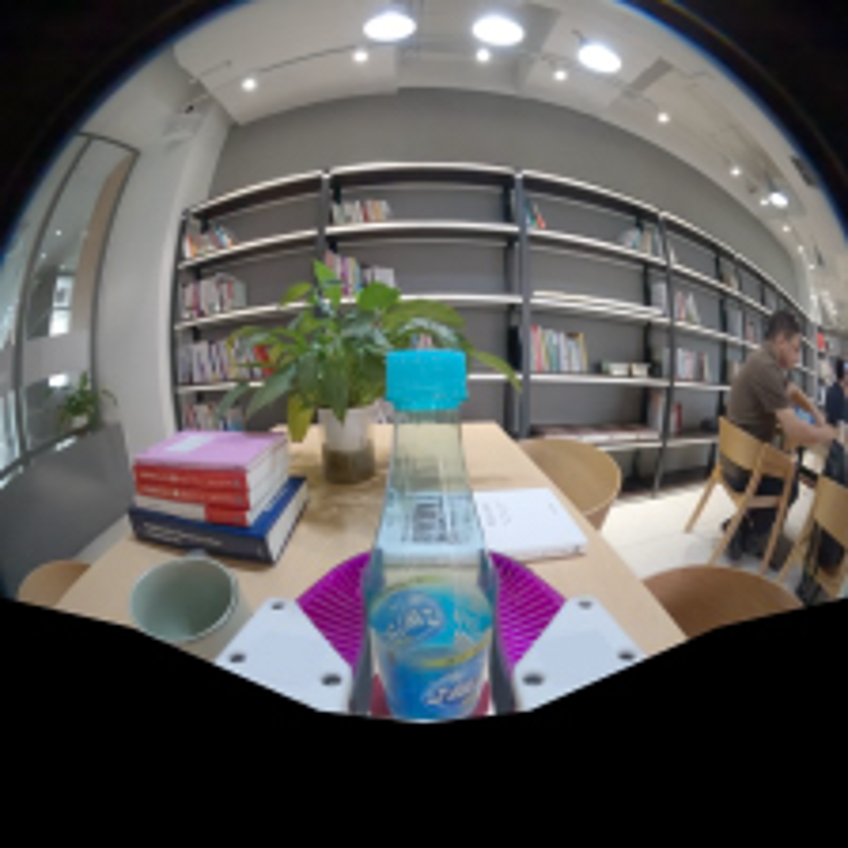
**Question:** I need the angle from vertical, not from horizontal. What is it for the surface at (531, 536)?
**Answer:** 89 degrees.

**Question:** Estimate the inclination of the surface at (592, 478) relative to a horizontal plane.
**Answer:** 70 degrees.

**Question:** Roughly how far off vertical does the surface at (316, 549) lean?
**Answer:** 90 degrees.

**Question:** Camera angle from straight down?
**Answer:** 77 degrees.

